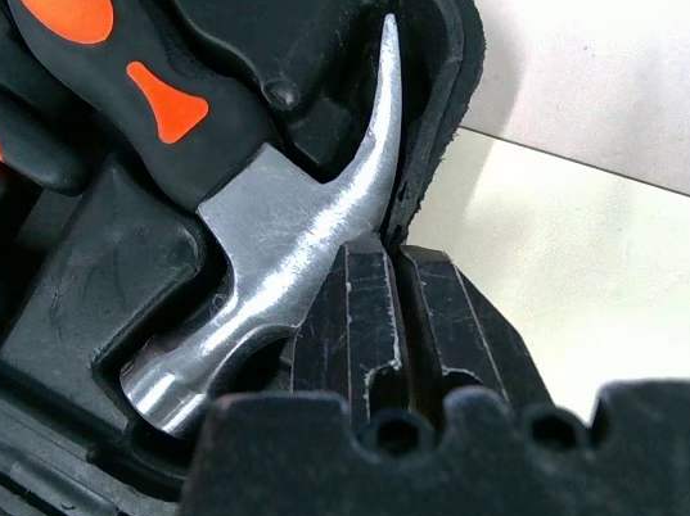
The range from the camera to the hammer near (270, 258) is 0.112 meters.
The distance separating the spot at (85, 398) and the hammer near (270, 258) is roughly 0.052 meters.
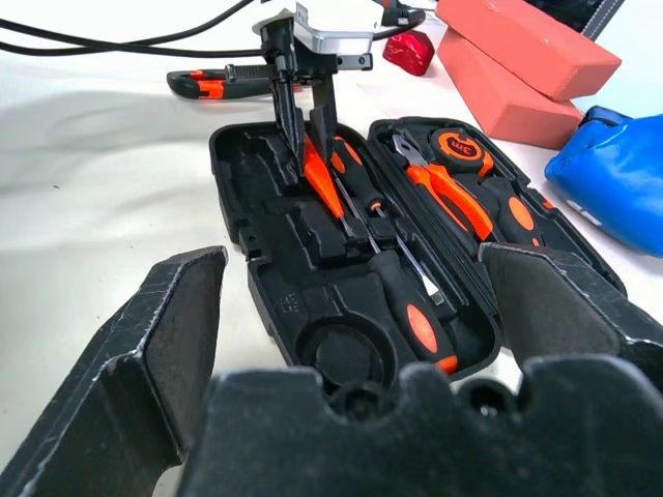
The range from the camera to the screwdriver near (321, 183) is 0.301 meters.
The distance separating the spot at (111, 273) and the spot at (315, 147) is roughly 0.169 meters.
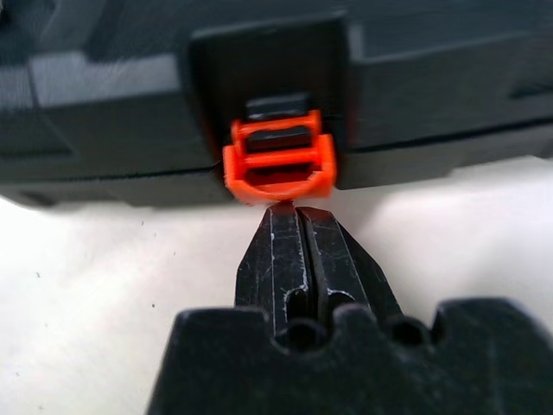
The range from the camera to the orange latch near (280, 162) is 0.086 meters.
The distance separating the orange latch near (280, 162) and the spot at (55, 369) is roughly 0.099 meters.
